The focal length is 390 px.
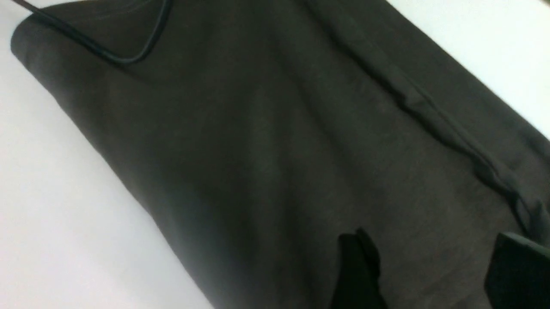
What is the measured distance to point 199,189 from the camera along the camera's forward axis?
306mm

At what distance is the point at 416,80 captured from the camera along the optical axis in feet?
1.064

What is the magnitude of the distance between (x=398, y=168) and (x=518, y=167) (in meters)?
0.092

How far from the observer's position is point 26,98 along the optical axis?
1.078 ft

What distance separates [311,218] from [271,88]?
114 millimetres

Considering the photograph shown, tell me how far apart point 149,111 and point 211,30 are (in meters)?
0.088

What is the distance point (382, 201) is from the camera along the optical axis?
0.306 meters

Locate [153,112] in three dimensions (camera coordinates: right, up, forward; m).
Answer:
(-0.098, 0.039, 0.323)

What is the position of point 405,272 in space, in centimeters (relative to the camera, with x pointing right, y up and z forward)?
(9.9, -8.5, 29.4)

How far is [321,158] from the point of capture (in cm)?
31.6

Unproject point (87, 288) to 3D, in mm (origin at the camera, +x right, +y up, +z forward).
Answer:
(-145, -101, 308)

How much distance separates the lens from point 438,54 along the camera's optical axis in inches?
12.61

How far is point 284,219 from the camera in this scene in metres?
0.305

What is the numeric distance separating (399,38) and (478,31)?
0.197 ft

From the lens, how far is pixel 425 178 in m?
0.309

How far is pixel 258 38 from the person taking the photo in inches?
13.32

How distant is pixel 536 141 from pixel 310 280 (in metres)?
0.207

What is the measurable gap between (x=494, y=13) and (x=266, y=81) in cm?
19.0
